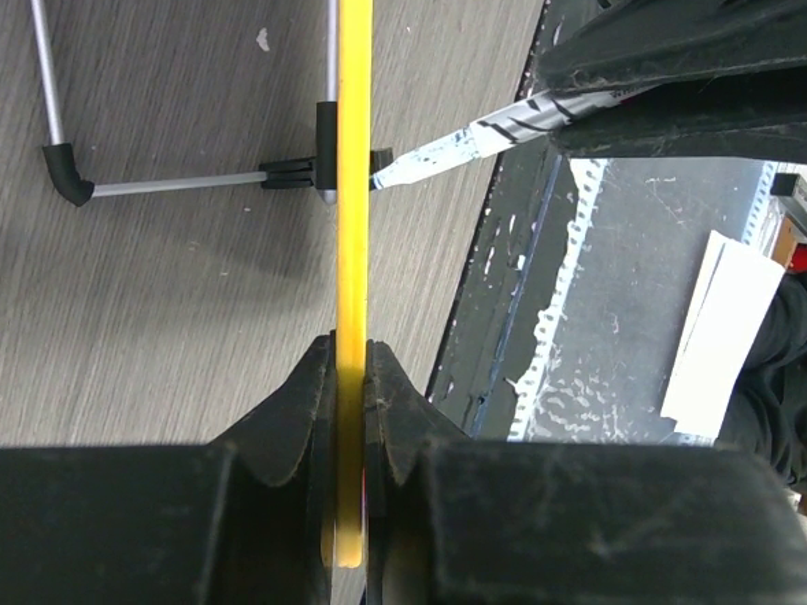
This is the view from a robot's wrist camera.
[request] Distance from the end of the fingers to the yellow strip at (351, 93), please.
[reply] 2.7 in.
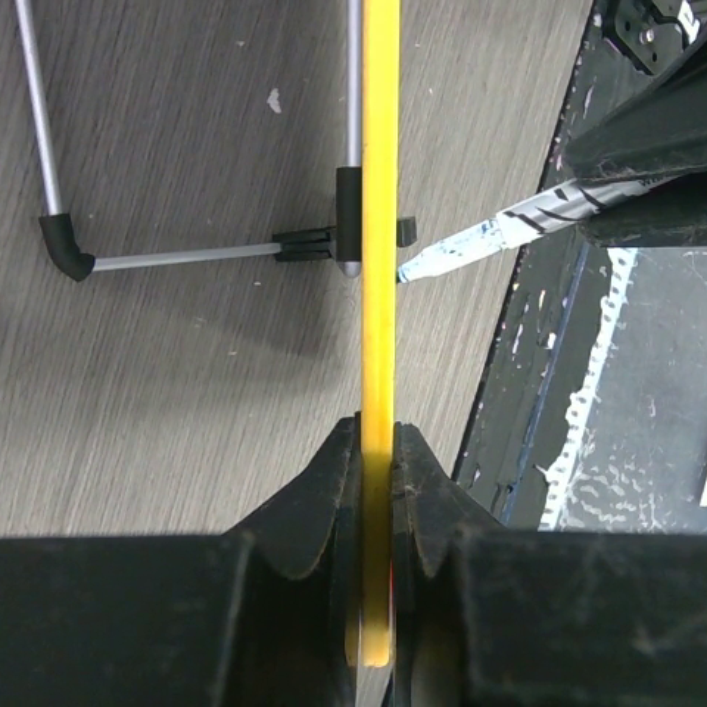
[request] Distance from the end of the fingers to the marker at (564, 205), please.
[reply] 2.8 in.
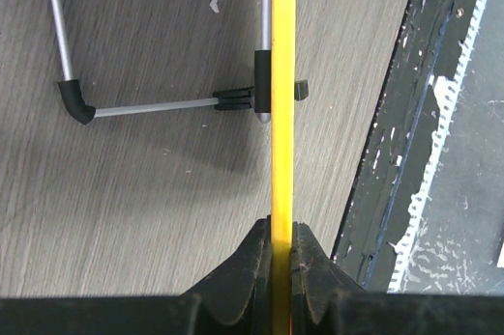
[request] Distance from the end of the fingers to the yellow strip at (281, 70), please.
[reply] 2.5 in.
